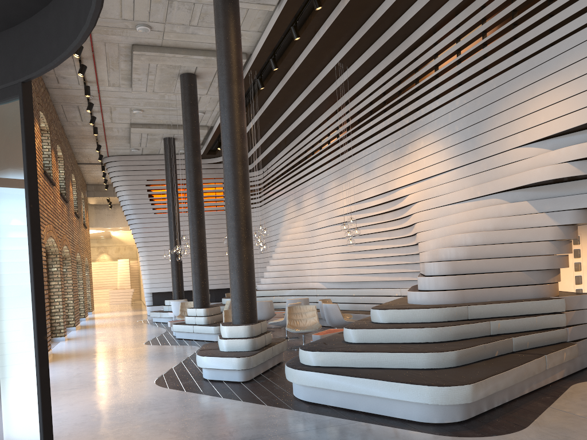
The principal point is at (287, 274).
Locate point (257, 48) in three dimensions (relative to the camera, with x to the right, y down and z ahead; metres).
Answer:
(-0.63, -4.67, 10.44)

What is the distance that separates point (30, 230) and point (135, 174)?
1760 cm

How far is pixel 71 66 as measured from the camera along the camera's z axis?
11.0m

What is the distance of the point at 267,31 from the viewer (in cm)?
965

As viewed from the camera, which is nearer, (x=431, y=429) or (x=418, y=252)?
(x=431, y=429)

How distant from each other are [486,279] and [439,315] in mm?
945

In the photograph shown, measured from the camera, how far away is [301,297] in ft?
45.5

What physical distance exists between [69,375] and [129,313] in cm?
1425

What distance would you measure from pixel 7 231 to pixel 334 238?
10.4 metres

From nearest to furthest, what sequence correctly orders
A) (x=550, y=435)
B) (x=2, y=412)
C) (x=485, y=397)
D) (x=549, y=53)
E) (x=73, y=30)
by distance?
(x=73, y=30)
(x=2, y=412)
(x=550, y=435)
(x=485, y=397)
(x=549, y=53)

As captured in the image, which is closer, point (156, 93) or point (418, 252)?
point (418, 252)

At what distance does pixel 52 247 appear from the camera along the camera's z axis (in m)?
12.4

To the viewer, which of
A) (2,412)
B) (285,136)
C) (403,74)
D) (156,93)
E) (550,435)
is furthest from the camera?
(285,136)

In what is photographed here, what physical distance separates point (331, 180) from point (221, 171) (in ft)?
27.0

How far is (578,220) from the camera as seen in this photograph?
243 inches

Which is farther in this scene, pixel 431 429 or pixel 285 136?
pixel 285 136

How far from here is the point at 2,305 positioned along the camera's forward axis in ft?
8.78

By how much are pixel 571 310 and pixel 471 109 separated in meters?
3.19

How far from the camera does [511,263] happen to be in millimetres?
6330

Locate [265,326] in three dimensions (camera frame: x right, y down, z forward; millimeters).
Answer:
(-326, 769, 7520)

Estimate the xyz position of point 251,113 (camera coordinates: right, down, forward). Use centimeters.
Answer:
(-96, -431, 1353)

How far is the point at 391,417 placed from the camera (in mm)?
4760

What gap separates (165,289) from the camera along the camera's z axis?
1971 cm
